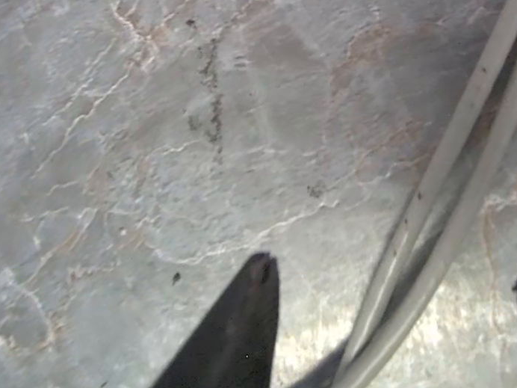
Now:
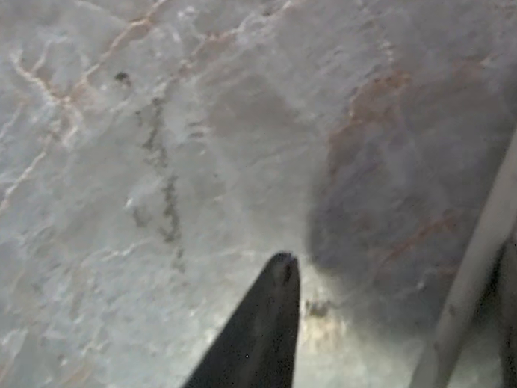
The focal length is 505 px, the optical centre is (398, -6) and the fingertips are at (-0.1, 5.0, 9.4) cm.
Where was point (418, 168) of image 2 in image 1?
[391, 93]
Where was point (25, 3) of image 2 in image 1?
out of view
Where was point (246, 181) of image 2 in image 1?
[272, 98]
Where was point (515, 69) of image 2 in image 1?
[458, 28]
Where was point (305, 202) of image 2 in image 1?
[312, 114]
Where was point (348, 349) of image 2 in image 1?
[335, 220]
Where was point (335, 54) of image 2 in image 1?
[340, 13]
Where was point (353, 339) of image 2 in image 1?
[339, 213]
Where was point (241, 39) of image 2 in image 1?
[277, 0]
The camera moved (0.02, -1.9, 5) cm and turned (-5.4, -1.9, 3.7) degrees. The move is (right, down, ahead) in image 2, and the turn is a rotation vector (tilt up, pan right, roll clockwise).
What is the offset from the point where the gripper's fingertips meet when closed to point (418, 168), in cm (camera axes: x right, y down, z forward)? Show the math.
In image 1: (391, 93)
Lens distortion: small
Without the rotation = (391, 93) rotated by (5.4, 1.9, -3.7) degrees = (413, 44)
Shift in y = 44 - 168 = -124 px
Pixels from centre = 44 - (-6) = 50 px
Depth = (focal length · move down - pixels from centre · move ahead) / shift = (505 · (-1.9) - 50 · 5) / (-124) = (-959.5 - 250) / (-124) = -1209.5 / (-124) = 9.8 cm
Right of the camera ≈ 0.4 cm
Down from the camera ≈ 3.2 cm
Offset = (right, down, depth) - fingertips = (0.4, 3.2, 9.8) - (-0.1, 5.0, 9.4) = (0.5, -1.8, 0.4) cm
If I closed now, would that point be between the fingertips? maybe
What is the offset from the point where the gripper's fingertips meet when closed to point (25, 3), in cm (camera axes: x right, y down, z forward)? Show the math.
In image 1: out of view, so can't triangulate
Depth by eye ≈ 11.0 cm
Right of the camera = (x - centre x) · depth / focal length = (25 - 398) · 11.0 / 505 = -8.1 cm
Down from the camera = (y - centre y) · depth / focal length = (3 - (-6)) · 11.0 / 505 = 0.2 cm
Offset = (right, down, depth) - fingertips = (-8.1, 0.2, 11.0) - (-0.1, 5.0, 9.4) = (-8.0, -4.8, 1.6) cm
If I closed now, would that point be between the fingertips? no
